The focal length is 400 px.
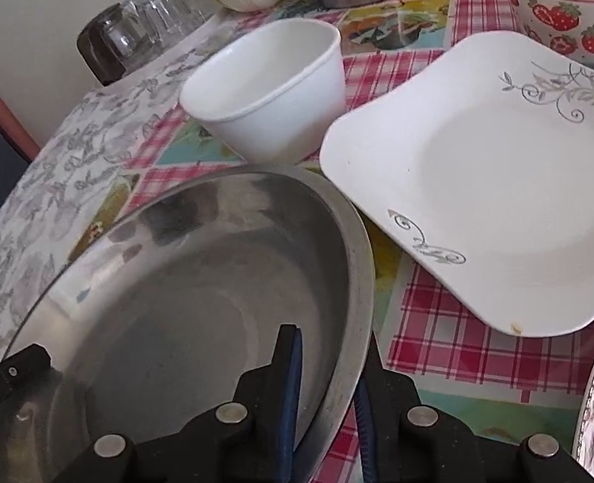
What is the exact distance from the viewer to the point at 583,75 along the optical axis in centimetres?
17.7

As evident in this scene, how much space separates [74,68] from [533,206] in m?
1.160

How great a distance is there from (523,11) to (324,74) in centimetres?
15.1

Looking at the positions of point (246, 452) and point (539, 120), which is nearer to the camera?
point (246, 452)

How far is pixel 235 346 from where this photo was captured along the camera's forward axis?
181 mm

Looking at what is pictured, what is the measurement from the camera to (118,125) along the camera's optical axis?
1.464 feet

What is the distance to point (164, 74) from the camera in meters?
0.489

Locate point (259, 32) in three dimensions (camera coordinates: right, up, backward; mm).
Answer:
(-31, 162, -278)

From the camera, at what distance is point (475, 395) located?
13.9 centimetres

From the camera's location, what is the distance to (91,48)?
485 mm

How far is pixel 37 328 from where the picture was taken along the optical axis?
0.722ft

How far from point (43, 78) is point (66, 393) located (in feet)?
3.919

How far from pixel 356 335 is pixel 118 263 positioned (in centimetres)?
19.4

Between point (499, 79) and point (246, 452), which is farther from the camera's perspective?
point (499, 79)

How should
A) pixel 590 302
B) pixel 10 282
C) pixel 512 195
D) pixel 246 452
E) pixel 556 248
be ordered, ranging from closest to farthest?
pixel 246 452 → pixel 590 302 → pixel 556 248 → pixel 512 195 → pixel 10 282

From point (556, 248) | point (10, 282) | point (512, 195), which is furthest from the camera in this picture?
point (10, 282)

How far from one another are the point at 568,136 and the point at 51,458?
0.345 meters

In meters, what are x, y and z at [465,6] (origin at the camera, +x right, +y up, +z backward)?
(0.157, 0.224, -0.305)

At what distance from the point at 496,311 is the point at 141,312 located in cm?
19.3

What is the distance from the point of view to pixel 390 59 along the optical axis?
0.294m

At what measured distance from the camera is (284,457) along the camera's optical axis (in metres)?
0.072

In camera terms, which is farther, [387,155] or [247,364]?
[387,155]

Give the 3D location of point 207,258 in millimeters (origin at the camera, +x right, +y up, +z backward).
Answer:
(-52, -10, -227)
